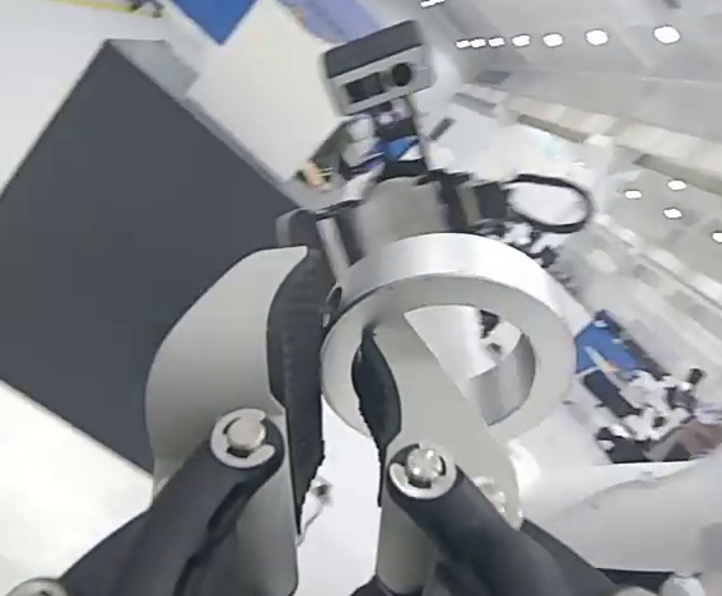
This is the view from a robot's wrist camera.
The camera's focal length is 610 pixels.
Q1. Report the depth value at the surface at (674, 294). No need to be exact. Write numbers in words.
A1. six hundred eighty centimetres

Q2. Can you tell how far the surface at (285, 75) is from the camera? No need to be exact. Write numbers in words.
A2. one hundred fourteen centimetres

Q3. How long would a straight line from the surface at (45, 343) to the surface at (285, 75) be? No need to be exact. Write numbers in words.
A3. seventy-four centimetres

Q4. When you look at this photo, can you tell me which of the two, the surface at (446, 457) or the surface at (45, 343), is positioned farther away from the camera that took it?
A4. the surface at (45, 343)

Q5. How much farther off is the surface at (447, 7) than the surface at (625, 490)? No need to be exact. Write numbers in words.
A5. six hundred seventy-four centimetres

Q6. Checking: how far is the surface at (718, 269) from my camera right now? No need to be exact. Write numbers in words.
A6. six hundred ninety-four centimetres

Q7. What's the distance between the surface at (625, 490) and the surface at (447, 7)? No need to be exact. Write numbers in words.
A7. seven hundred sixty-eight centimetres

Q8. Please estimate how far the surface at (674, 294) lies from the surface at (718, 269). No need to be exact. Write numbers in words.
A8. sixty-six centimetres

